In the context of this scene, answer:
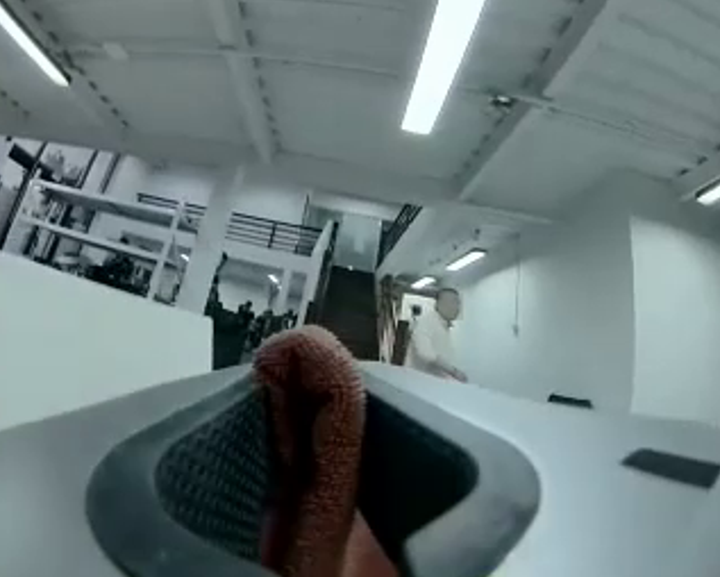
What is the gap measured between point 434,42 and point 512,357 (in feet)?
12.42

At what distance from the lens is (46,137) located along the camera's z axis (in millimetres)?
3008

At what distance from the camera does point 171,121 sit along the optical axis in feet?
9.96

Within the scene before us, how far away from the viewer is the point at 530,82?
1.95m

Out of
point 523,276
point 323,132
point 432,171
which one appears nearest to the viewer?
point 323,132

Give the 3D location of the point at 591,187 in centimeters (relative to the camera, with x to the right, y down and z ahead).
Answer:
(233.6, -87.7, 307.5)

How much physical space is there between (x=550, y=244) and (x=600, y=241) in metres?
0.79

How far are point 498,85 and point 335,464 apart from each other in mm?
2607

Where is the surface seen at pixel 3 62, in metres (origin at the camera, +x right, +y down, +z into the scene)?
(-3.840, -2.228, 1.928)

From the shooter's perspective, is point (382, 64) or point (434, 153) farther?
point (434, 153)

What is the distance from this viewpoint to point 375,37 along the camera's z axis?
178.4 centimetres

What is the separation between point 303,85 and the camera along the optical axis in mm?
2327

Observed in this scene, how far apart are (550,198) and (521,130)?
150.1cm

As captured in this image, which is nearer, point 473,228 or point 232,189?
point 232,189

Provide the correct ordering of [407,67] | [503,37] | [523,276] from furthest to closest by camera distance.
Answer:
1. [523,276]
2. [407,67]
3. [503,37]

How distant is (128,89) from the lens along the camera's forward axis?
2514 mm

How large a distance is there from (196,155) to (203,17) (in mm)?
1862

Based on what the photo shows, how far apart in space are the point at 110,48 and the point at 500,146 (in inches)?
120.90

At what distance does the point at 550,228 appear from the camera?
12.279ft

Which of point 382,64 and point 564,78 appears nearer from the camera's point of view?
point 564,78

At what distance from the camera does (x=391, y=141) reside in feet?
9.70

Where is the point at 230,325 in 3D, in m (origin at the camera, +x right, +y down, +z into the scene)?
(-0.956, 0.309, 2.497)

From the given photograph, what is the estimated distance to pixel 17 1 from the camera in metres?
1.24
